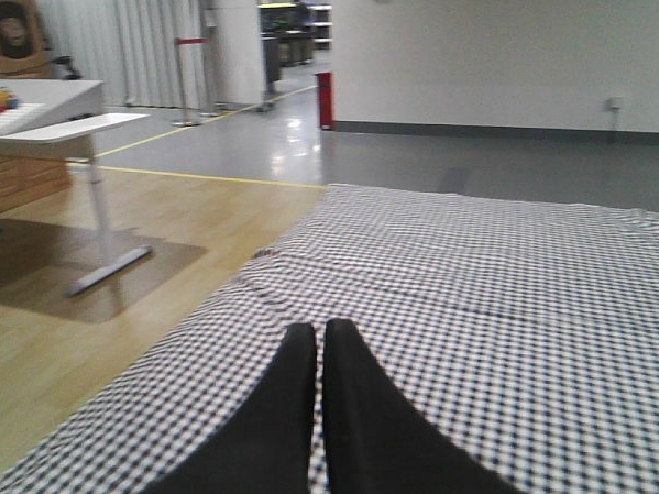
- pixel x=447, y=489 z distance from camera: 6.3 centimetres
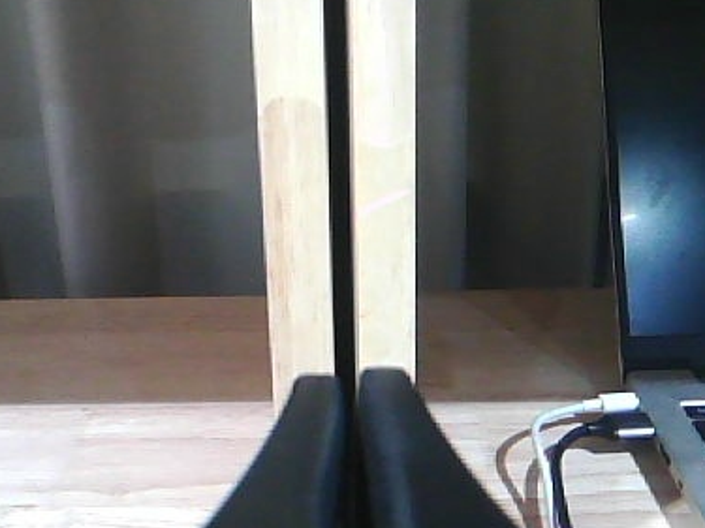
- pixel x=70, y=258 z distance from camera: 65.4 centimetres
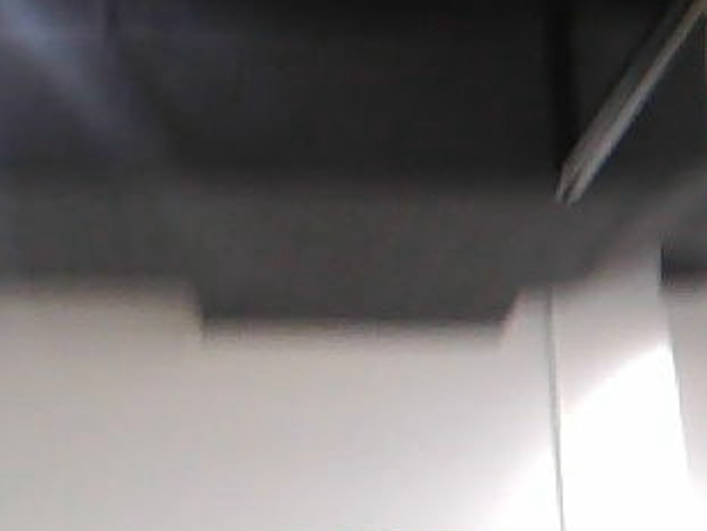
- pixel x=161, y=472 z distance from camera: 265.4 centimetres
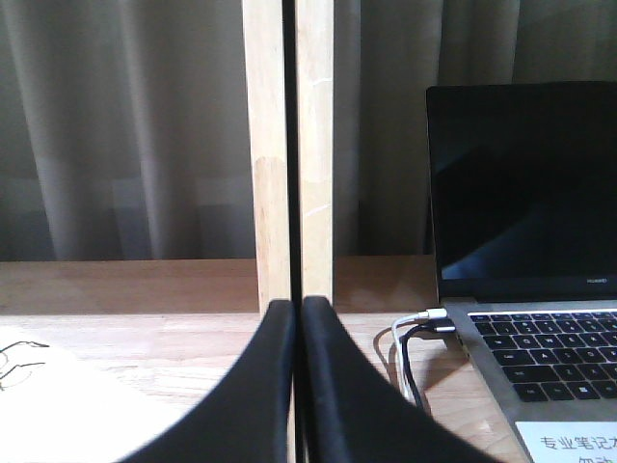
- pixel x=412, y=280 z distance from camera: 52.8 centimetres
